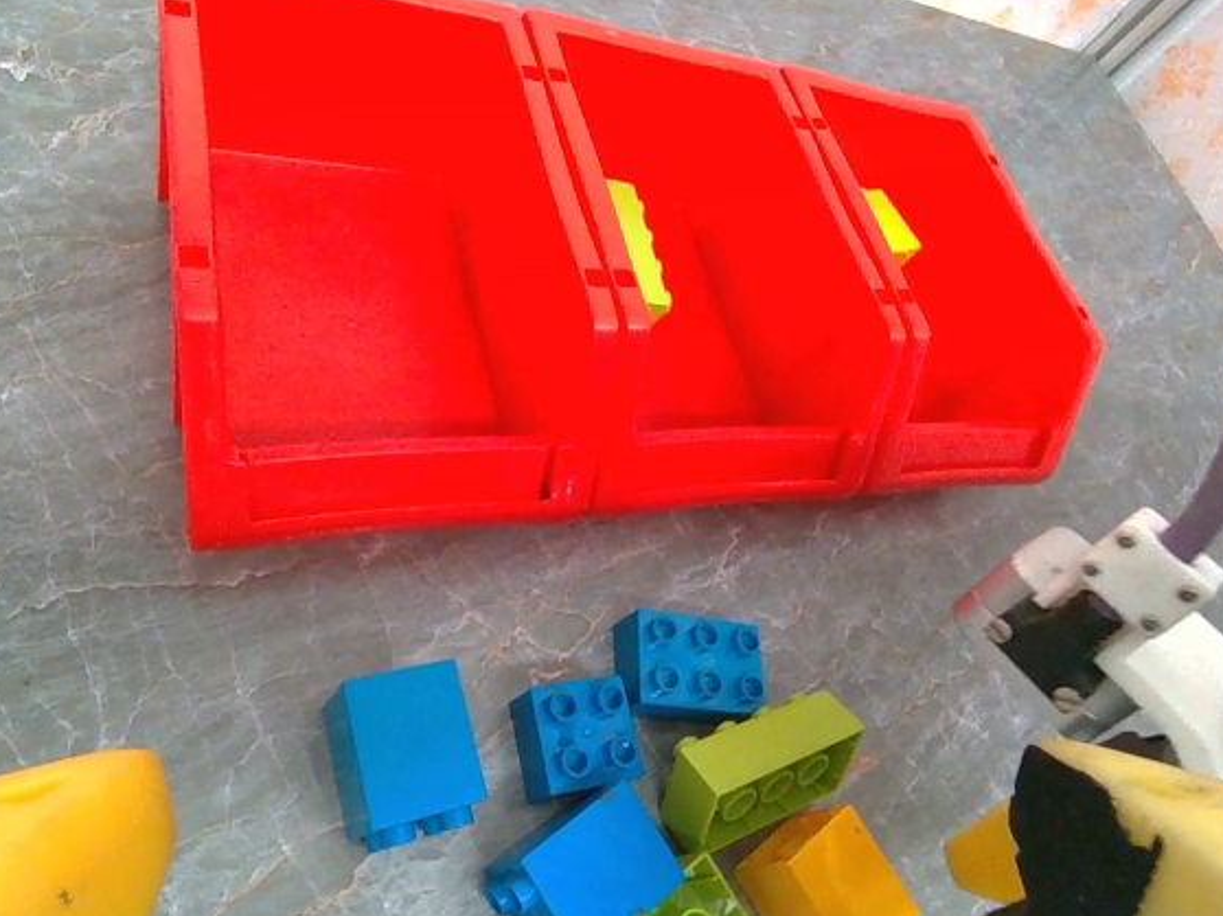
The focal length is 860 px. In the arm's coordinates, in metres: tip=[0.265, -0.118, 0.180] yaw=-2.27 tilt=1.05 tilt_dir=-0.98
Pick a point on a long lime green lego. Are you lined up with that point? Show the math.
Long lime green lego: pixel (757, 770)
Going straight down, the gripper lands at: (312, 900)
Gap right in the picture ~ 0.120 m
Gap up in the picture ~ 0.037 m
Picture right, in the arm's axes = (cos(yaw), sin(yaw)) = (cos(-2.27), sin(-2.27)) = (-0.644, -0.765)
Picture up, in the arm's axes = (-sin(yaw), cos(yaw)) = (0.765, -0.644)
Move = gap right * picture right + gap up * picture up = 0.120 * (-0.644, -0.765) + 0.037 * (0.765, -0.644) = (-0.049, -0.116) m
Target = tip + move = (0.265, -0.118) + (-0.049, -0.116) = (0.216, -0.234) m
Length of the move = sqrt((-0.049)**2 + (-0.116)**2) = 0.126 m
Lined up (within 0.02 m)? 0.126 >= 0.02, so no
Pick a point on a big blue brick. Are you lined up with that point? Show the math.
Big blue brick: pixel (406, 765)
Going straight down, the gripper lands at: (312, 900)
Gap right in the picture ~ 0.015 m
Gap up in the picture ~ 0.031 m
Picture right, in the arm's axes = (cos(yaw), sin(yaw)) = (cos(-2.27), sin(-2.27)) = (-0.644, -0.765)
Picture up, in the arm's axes = (-sin(yaw), cos(yaw)) = (0.765, -0.644)
Move = gap right * picture right + gap up * picture up = 0.015 * (-0.644, -0.765) + 0.031 * (0.765, -0.644) = (0.014, -0.031) m
Target = tip + move = (0.265, -0.118) + (0.014, -0.031) = (0.279, -0.149) m
Length of the move = sqrt(0.014**2 + (-0.031)**2) = 0.034 m
Lined up (within 0.02 m)? 0.034 >= 0.02, so no
